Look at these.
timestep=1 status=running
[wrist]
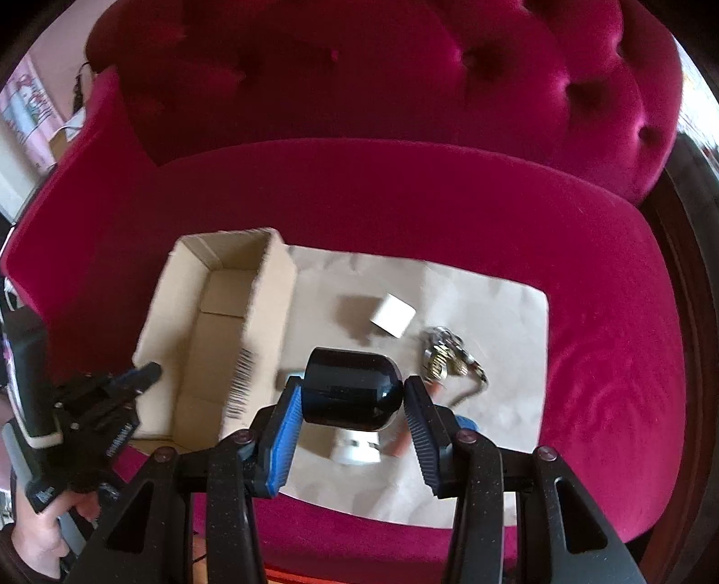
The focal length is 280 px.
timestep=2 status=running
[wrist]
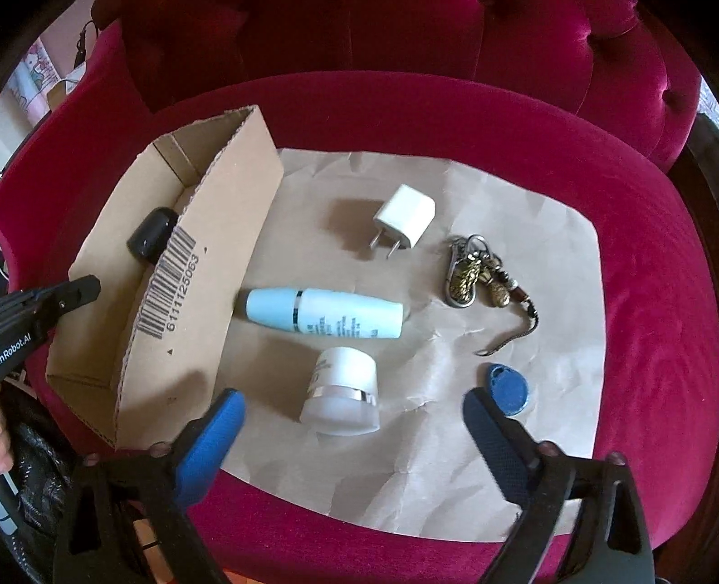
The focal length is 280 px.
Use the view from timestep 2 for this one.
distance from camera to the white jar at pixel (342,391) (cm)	11.7
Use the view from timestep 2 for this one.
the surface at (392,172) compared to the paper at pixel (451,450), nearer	paper at pixel (451,450)
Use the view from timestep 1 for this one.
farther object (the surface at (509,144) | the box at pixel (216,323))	surface at (509,144)
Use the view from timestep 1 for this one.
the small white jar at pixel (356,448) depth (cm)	18.5
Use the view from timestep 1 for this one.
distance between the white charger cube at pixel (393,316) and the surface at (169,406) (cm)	24.3
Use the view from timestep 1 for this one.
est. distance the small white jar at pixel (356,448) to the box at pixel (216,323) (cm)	18.8
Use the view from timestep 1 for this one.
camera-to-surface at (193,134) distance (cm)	41.1
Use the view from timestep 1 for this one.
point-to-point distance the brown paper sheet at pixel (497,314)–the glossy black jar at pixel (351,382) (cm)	20.1
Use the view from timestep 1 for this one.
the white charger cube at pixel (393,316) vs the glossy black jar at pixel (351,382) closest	glossy black jar
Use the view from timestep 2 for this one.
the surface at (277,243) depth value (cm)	18.6
